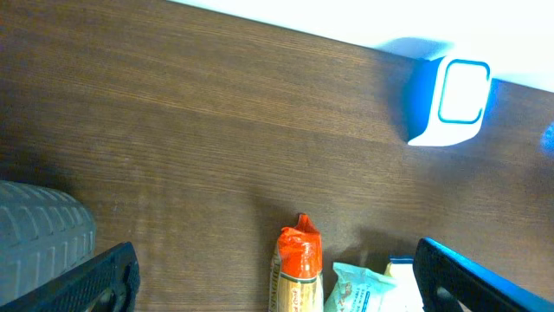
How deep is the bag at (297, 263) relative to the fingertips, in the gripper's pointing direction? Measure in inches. 6.8 inches
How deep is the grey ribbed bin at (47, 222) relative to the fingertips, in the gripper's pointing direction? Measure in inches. 4.4 inches
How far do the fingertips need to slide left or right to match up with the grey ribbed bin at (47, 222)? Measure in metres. Left: 0.192 metres
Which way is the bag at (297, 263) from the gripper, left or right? Right
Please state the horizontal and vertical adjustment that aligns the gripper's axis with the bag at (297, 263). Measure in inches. Right: 0.9 inches, then down: 7.3 inches
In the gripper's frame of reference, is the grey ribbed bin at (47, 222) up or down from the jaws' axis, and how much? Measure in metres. Down: 0.079 metres
